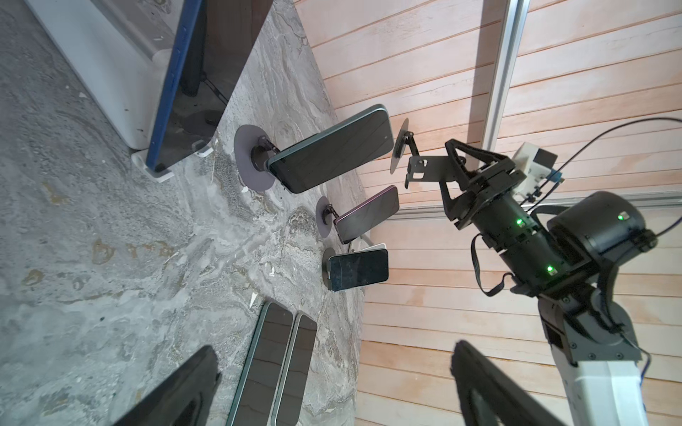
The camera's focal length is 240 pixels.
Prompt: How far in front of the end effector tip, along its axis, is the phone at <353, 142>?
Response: About 22.3 centimetres

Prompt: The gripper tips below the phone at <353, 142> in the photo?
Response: Yes

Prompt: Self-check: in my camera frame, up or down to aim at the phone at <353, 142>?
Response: Up

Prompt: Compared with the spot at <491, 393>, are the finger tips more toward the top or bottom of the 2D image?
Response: Top

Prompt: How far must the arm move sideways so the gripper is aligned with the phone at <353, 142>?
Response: Right 2.7 centimetres

